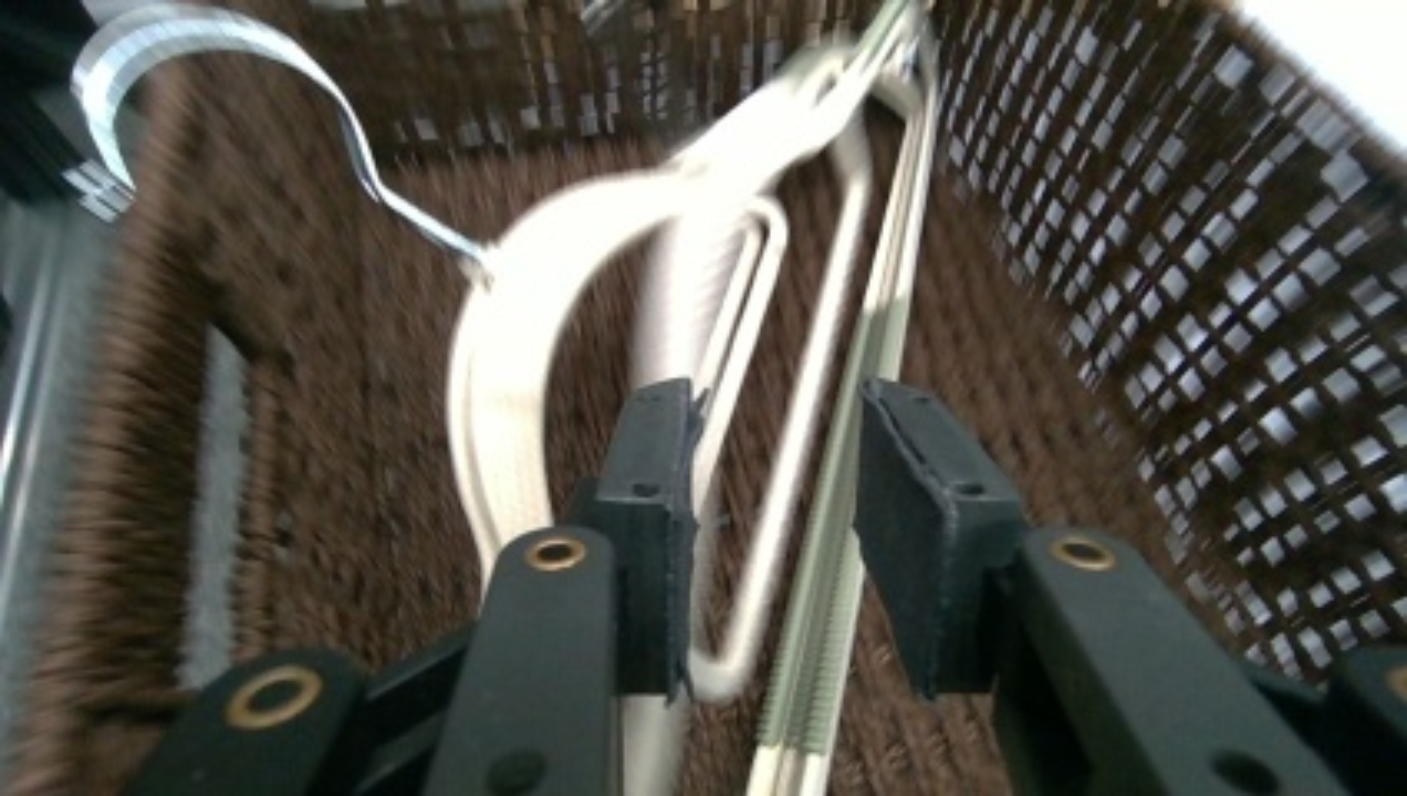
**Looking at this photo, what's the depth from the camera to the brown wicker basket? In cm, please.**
Relative to the camera, the brown wicker basket sits at a depth of 22.7cm.

